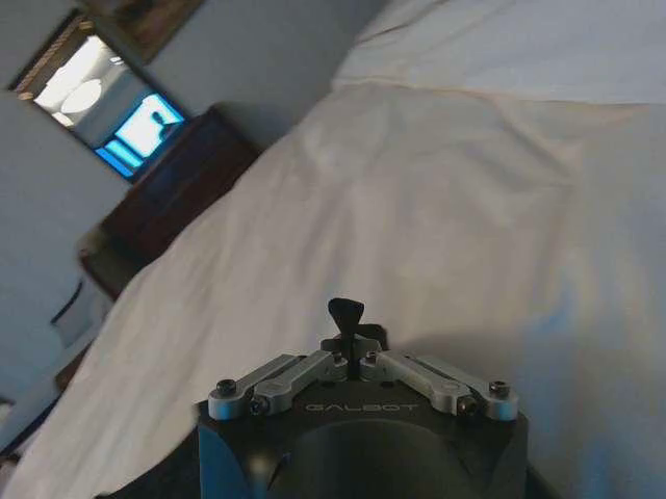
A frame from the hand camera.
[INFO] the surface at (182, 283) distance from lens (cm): 88.3
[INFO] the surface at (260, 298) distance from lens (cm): 53.9
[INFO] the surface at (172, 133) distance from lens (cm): 309.6
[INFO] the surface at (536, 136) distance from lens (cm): 39.4
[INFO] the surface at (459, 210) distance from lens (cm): 37.0
